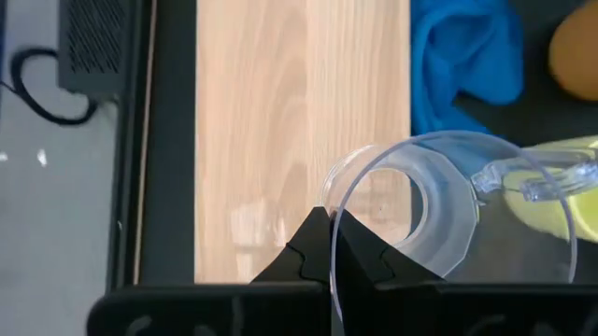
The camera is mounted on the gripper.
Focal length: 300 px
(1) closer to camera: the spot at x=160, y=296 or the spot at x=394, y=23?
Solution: spot at x=160, y=296
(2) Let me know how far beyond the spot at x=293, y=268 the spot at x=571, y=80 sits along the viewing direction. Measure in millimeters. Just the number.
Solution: 225
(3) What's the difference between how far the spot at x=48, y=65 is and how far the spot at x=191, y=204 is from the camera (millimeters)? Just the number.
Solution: 831
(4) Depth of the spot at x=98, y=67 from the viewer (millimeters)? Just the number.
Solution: 607
